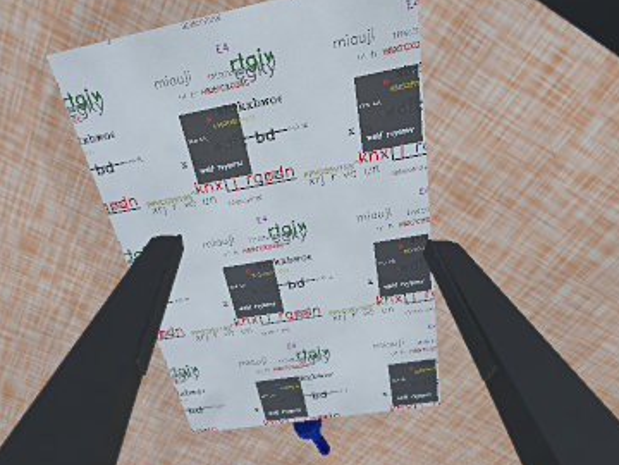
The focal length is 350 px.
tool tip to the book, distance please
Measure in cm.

7cm.

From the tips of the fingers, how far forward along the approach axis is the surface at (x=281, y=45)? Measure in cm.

8cm.

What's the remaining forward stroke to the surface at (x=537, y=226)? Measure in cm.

7cm.

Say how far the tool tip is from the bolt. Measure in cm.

18cm.

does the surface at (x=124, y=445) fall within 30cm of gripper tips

Yes.

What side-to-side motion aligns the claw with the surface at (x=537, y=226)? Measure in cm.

13cm to the right.

